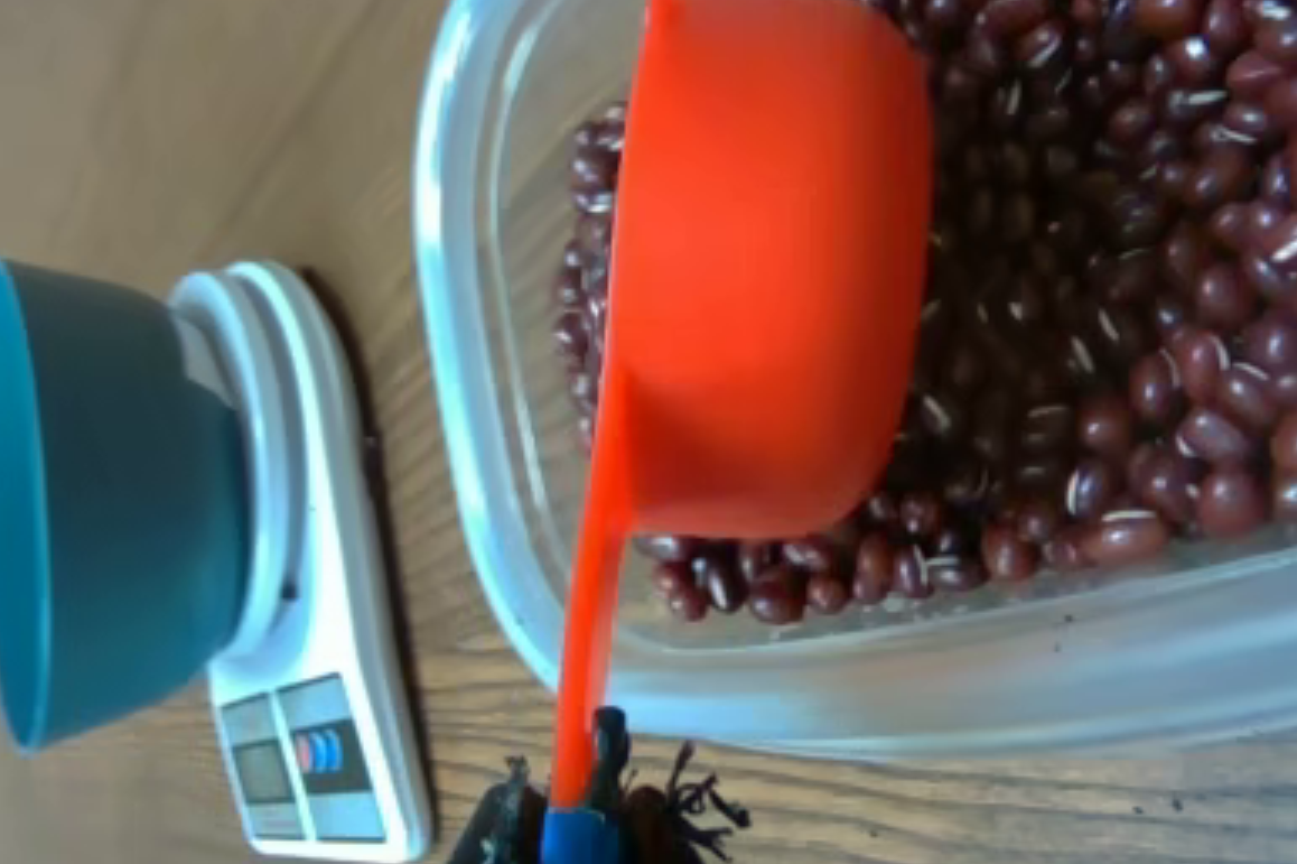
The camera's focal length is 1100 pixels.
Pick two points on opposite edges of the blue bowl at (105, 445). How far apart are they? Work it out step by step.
True size ≈ 13.8 cm
Edges: (102, 283), (116, 717)
Apparent size = sqrt((116 - 102)^2 + (717 - 283)^2) = 434 px
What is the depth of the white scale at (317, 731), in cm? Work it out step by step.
True size ≈ 20.6 cm
Edges: (234, 268), (339, 857)
Apparent size = sqrt((339 - 234)^2 + (857 - 268)^2) = 598 px
Depth = focal length * true size / apparent size = 1100 * 20.6 / 598 = 37.9 cm
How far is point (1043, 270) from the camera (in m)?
0.13
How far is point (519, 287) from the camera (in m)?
0.17
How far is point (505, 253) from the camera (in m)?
0.17
